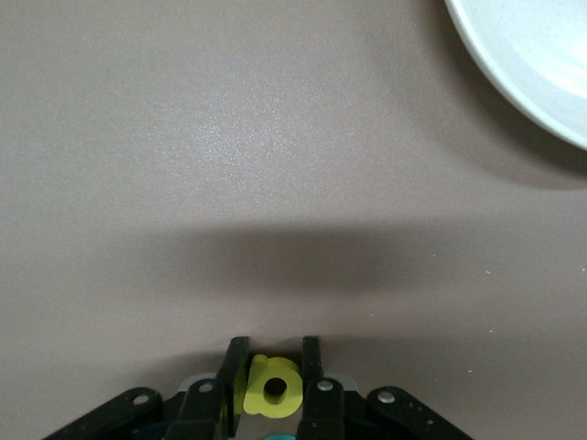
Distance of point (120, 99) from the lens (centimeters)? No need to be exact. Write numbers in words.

Fifteen centimetres

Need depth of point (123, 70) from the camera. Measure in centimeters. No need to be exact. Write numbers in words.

Fifteen centimetres

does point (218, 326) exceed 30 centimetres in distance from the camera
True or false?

False

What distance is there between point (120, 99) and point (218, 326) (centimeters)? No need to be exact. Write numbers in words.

Eleven centimetres

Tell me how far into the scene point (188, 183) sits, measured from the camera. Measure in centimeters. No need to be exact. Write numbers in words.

Fifteen centimetres

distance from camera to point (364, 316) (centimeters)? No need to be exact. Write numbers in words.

Sixteen centimetres

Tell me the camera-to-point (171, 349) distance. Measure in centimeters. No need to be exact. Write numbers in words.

Sixteen centimetres

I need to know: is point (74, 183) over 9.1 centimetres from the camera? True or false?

True

